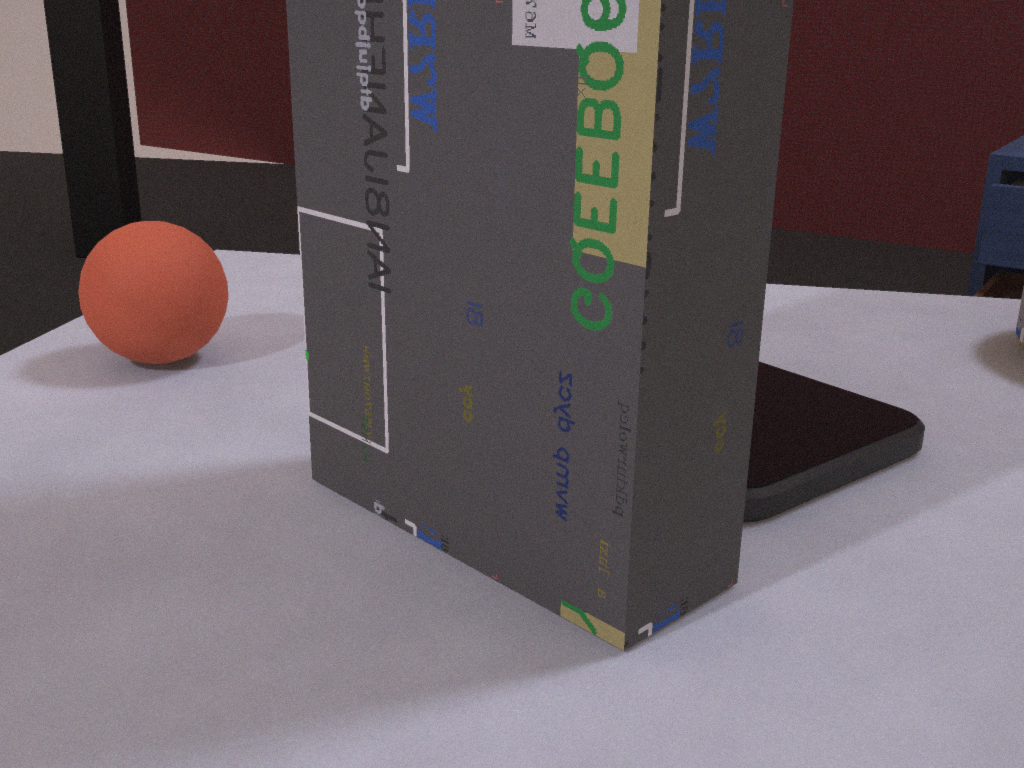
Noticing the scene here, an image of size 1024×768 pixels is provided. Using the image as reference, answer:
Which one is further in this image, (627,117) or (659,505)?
(659,505)

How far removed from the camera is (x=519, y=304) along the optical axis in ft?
0.62

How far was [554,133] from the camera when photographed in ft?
0.57

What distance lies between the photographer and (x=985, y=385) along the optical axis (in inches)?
12.69

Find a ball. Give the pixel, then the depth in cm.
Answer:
(153,292), 30.6 cm

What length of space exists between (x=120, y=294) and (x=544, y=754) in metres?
0.20

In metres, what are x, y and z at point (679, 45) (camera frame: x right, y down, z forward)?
(0.024, -0.049, 0.157)

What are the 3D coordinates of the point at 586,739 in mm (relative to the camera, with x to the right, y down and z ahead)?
(12, 55, 168)

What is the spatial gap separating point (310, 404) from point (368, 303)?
0.04 metres

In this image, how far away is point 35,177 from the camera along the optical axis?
434.7cm

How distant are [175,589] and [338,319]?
6.4cm

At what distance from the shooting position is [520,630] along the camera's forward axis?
196mm

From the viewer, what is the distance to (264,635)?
193 millimetres

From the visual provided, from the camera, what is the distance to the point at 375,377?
0.737 ft

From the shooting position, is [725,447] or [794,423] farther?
[794,423]

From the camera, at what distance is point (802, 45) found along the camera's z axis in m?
3.40

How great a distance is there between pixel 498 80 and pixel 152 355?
0.582 feet
